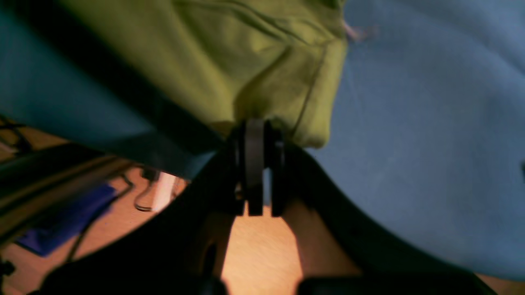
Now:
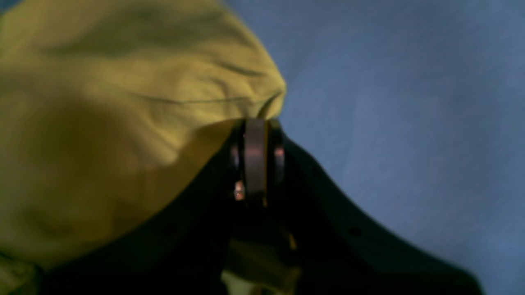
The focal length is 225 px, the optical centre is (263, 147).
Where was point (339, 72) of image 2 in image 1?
out of view
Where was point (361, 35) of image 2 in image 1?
out of view
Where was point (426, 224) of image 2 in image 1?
out of view
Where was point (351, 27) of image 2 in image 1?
out of view
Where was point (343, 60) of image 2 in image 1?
out of view
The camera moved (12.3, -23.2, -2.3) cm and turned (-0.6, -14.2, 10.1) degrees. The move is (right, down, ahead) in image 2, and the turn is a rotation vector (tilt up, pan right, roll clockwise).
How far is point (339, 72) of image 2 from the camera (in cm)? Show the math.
Same point in image 1: out of view, so can't triangulate
Depth ~ 10.2 cm
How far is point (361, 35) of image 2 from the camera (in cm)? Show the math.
Same point in image 1: out of view, so can't triangulate
Depth ~ 9.7 cm
